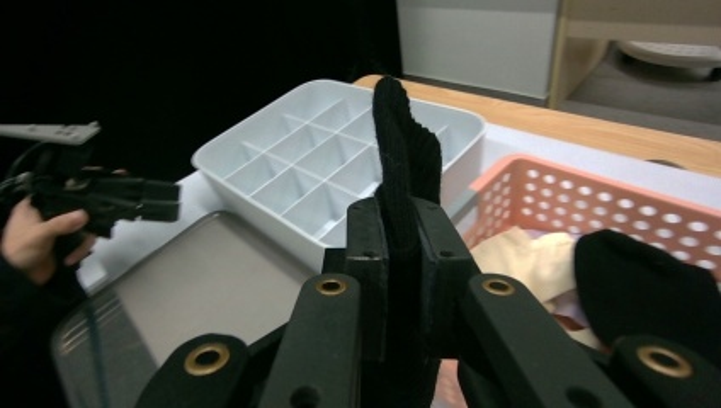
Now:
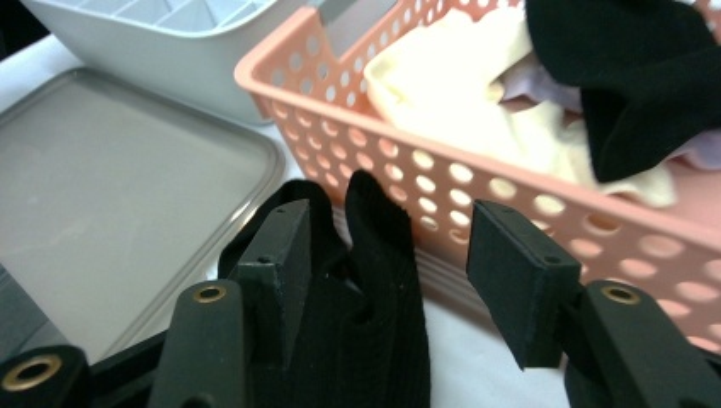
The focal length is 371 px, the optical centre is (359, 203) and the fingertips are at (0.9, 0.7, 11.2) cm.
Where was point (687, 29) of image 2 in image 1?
[707, 304]
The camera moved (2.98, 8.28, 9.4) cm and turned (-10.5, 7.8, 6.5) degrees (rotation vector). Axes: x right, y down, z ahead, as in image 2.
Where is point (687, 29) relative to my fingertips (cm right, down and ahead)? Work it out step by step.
Same point in image 1: (707, 304)
Lens distortion: small
With the camera's turn undone = (707, 304) rotated by (10.5, -7.8, -6.5) degrees = (621, 195)
Shift in y = 195 - 29 = 166 px
Pixels from centre = 195 - 203 = -8 px
Depth = (focal length * move down - pixels from centre * move ahead) / shift = (371 * 8.28 - (-8) * 9.4) / 166 = (3071.88 - (-75.2)) / 166 = 3147.08 / 166 = 19.0 cm
Right of the camera = (x - centre x) * depth / focal length = (687 - 359) * 19.0 / 371 = 16.8 cm
Down from the camera = (y - centre y) * depth / focal length = (29 - 203) * 19.0 / 371 = -8.9 cm
Offset = (right, down, depth) - fingertips = (16.8, -8.9, 19.0) - (0.9, 0.7, 11.2) = (15.9, -9.6, 7.8) cm
Between the fingers? no
